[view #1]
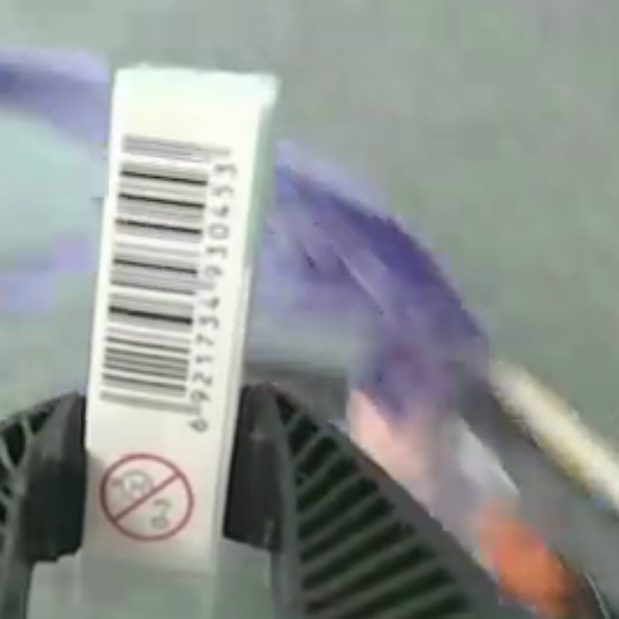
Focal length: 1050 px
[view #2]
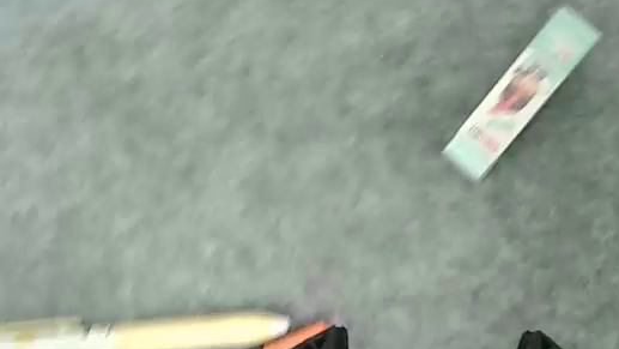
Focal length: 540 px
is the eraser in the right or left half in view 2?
right

